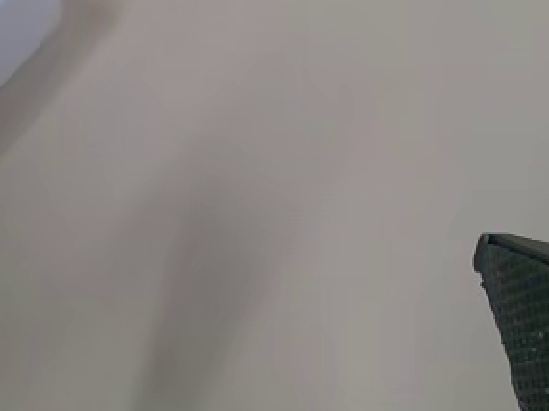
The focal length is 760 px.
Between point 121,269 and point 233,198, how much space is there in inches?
1.36

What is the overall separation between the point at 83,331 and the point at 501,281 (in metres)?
0.097

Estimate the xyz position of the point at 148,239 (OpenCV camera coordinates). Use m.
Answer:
(-0.031, 0.008, 0.182)

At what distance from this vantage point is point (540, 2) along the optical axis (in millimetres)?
251

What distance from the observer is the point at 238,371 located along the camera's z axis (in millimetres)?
171

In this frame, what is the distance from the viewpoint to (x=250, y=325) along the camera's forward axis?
0.176 m

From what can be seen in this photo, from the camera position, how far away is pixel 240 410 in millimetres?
167

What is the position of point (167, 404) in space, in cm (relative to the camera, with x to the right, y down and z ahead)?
(-2.3, 4.3, 16.4)

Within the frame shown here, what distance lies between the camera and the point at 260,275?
183 mm

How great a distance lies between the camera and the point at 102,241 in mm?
179

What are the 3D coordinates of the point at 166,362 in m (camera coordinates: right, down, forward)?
(-0.024, 0.035, 0.168)

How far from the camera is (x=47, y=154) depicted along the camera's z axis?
0.621ft

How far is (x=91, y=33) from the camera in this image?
0.694 feet

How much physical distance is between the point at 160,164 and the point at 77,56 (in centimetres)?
4.2

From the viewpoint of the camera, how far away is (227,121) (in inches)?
8.05
